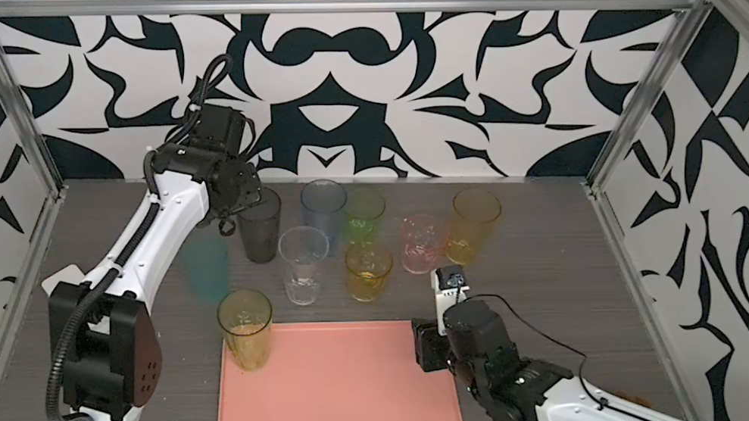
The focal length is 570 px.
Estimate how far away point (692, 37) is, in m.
0.998
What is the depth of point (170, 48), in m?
1.039
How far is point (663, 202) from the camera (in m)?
1.069
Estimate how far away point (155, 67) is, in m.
1.080
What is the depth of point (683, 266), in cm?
101.4
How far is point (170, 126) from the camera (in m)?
1.173
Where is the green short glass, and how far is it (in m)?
(363, 207), 1.077 m
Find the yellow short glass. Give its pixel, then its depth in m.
(369, 264), 1.052 m
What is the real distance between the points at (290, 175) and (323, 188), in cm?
24.6
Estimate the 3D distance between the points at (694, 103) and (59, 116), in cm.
117.9
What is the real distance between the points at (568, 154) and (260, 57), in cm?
69.0
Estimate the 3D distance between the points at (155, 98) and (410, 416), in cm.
74.8
